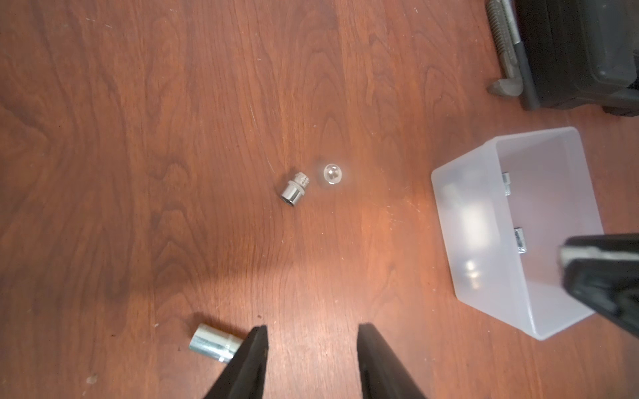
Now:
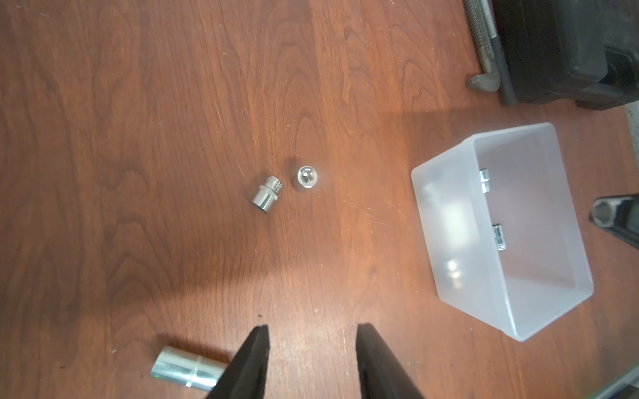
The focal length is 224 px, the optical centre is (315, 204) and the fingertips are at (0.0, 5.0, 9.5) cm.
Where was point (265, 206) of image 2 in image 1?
[294, 200]
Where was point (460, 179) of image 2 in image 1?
[481, 181]
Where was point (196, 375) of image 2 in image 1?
[228, 351]
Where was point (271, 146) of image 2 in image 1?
[299, 145]
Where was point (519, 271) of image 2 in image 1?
[540, 276]
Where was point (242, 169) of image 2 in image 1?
[271, 165]
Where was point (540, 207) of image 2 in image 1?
[563, 212]
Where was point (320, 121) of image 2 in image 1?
[345, 122]
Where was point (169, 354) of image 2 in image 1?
[205, 331]
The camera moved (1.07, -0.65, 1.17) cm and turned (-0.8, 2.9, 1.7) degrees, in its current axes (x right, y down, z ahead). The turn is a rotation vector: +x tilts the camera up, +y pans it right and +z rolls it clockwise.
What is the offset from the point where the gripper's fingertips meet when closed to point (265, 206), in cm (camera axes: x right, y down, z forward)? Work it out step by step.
Same point in image 1: (294, 200)
Lens distortion: small
With the camera's turn undone = (294, 200) rotated by (0.8, -2.9, -1.7) degrees = (282, 198)
Shift in x = 282 - 265 = 17 px
Pixels from centre = 282 - 315 = -33 px
Depth = (focal length * move right - pixels from centre * move ahead) / shift = (224 * 1.07 - (-33) * 1.17) / 17 = (239.68 - (-38.61)) / 17 = 278.29 / 17 = 16.4 cm
Right of the camera = (x - centre x) * depth / focal length = (265 - 315) * 16.4 / 224 = -3.7 cm
Down from the camera = (y - centre y) * depth / focal length = (206 - 204) * 16.4 / 224 = 0.1 cm
From the fingertips = (right, down, depth) - fingertips = (-3.7, 0.1, 16.4) - (0.0, 5.0, 9.5) = (-3.7, -4.9, 6.9) cm
Between the fingers? no
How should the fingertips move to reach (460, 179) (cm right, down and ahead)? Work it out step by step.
Same point in image 1: (481, 181)
Lens distortion: small
With the camera's turn undone = (481, 181) rotated by (0.8, -2.9, -1.7) degrees = (464, 174)
Shift in y = 174 - 179 = -5 px, too small to triangulate
Depth ~ 17.6 cm
Right of the camera = (x - centre x) * depth / focal length = (460 - 315) * 17.6 / 224 = 11.4 cm
Down from the camera = (y - centre y) * depth / focal length = (179 - 204) * 17.6 / 224 = -2.0 cm
From the fingertips = (right, down, depth) - fingertips = (11.4, -2.0, 17.6) - (0.0, 5.0, 9.5) = (11.4, -7.0, 8.1) cm
Between the fingers? no
